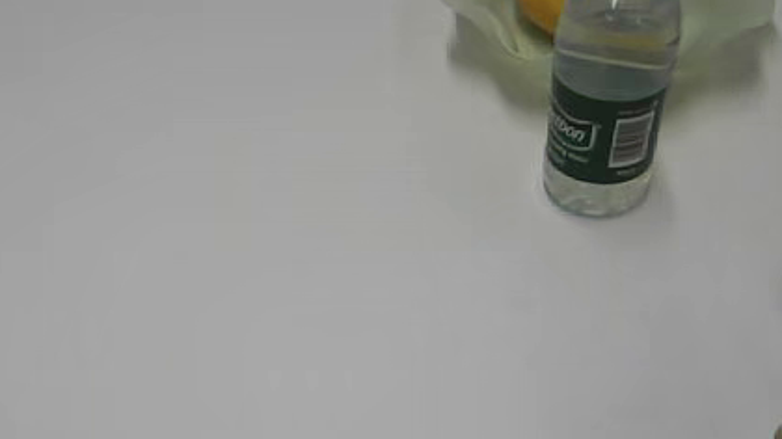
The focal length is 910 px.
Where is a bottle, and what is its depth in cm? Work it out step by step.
Pixel: (617, 41)
Endpoints: (556, 48), (674, 59)
Size in pixels = √((674 - 556)² + (59 - 48)²) = 119 px
Physical size ≈ 5.5 cm
Distance = focal length × physical size / size in pixels = 910 × 5.5 / 119 = 42.1 cm
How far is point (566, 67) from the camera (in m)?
0.443
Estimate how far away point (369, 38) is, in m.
0.614
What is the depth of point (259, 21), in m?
0.631
